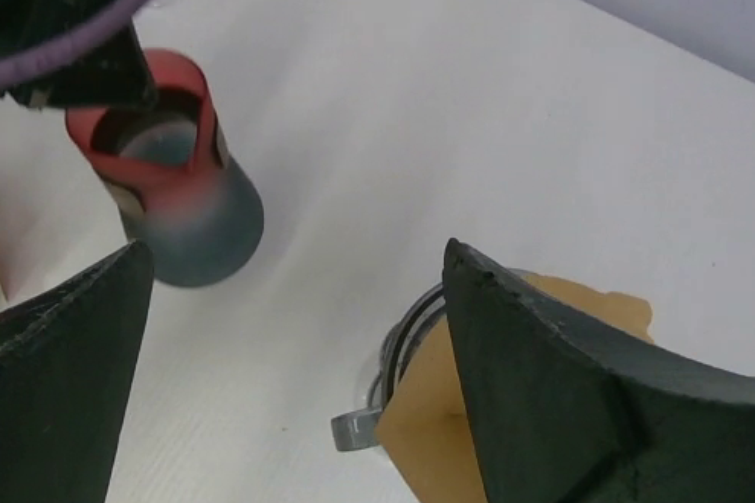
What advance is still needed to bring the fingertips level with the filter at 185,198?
Estimated 112mm.
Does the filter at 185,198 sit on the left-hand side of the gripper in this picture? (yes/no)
yes
